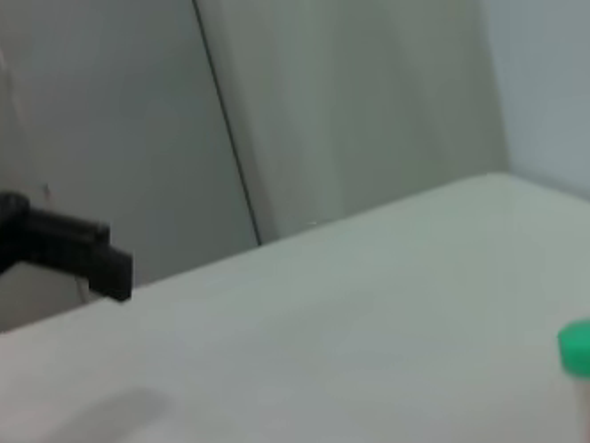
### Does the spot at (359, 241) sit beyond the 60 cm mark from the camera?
yes

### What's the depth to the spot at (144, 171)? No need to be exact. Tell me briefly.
Looks like 187 cm.

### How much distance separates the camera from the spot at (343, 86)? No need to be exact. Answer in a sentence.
Its depth is about 127 cm.

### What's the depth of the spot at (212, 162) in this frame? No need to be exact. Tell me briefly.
Around 188 cm.

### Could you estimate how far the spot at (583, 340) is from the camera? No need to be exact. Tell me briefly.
30 cm or so.

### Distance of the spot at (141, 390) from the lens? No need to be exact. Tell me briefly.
About 67 cm.

